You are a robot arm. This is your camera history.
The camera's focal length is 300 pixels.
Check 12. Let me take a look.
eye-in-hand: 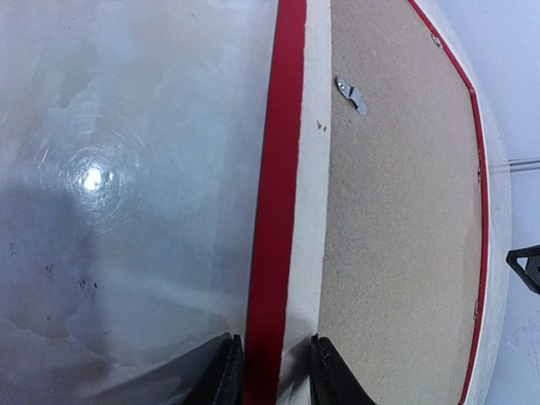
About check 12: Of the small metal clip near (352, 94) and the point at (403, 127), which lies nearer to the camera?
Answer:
The small metal clip near (352, 94).
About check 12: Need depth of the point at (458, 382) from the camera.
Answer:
25.7 centimetres.
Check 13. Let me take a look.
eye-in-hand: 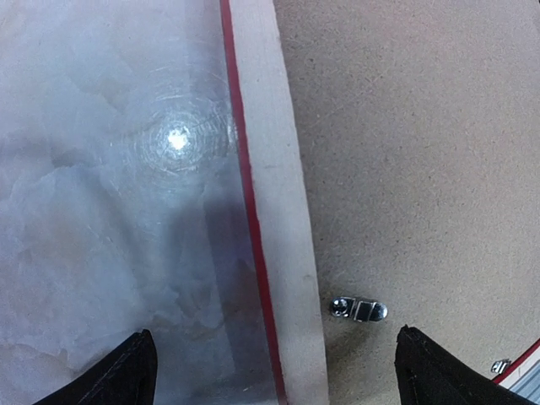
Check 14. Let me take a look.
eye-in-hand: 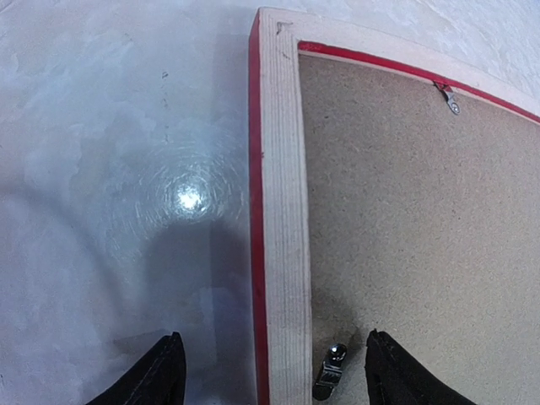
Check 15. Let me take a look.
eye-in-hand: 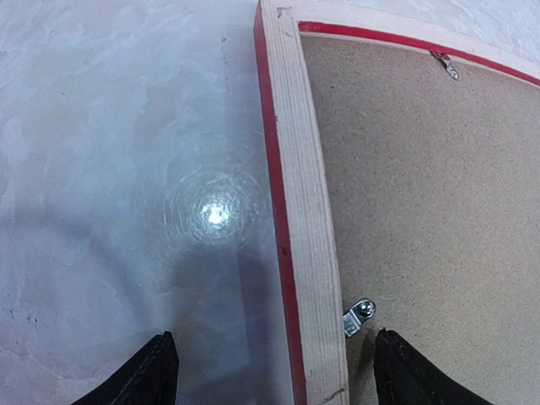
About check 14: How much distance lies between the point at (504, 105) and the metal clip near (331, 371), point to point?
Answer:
18.7 centimetres.
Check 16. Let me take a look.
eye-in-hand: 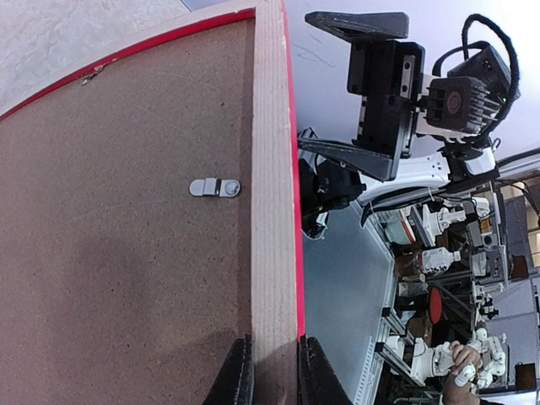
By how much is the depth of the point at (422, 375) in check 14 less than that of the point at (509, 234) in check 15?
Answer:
6.0 centimetres.
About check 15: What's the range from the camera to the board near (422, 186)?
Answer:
11.6 centimetres.
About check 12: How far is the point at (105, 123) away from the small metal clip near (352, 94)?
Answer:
11.6 centimetres.
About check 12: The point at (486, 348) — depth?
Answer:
41.2 centimetres.
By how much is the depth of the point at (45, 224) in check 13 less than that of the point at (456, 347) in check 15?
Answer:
2.0 centimetres.
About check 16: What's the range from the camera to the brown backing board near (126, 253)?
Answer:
12.3 centimetres.
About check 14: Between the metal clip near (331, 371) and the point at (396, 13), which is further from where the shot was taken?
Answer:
The point at (396, 13).
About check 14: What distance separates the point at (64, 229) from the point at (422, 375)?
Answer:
12.2 centimetres.
